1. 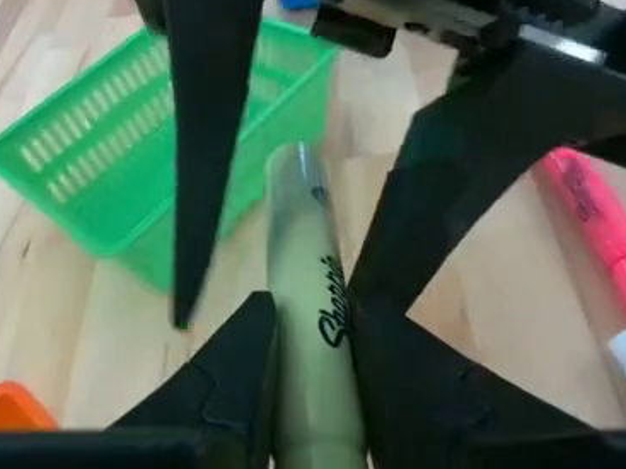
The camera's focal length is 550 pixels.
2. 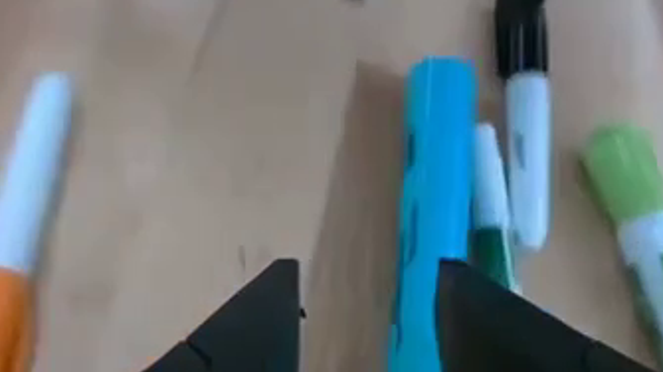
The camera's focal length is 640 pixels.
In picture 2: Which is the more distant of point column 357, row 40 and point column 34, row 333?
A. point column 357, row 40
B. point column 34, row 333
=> A.
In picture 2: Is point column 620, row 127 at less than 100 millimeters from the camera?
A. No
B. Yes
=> A.
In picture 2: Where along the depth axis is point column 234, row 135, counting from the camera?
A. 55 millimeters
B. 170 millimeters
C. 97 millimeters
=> B.
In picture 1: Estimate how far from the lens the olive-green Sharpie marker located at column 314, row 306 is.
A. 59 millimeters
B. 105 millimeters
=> B.
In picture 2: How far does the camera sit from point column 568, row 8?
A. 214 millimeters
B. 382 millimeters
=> A.
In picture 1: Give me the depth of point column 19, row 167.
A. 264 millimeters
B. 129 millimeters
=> A.
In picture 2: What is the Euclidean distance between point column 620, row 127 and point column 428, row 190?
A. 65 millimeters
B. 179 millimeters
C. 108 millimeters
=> A.
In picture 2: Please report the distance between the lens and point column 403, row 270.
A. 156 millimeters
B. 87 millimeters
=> A.
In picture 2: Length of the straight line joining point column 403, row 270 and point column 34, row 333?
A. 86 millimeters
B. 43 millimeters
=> A.
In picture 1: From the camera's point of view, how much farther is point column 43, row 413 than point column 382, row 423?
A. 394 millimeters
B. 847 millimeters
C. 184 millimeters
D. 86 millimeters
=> D.
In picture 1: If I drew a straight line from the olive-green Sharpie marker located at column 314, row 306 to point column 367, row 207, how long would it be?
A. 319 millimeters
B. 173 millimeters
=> B.
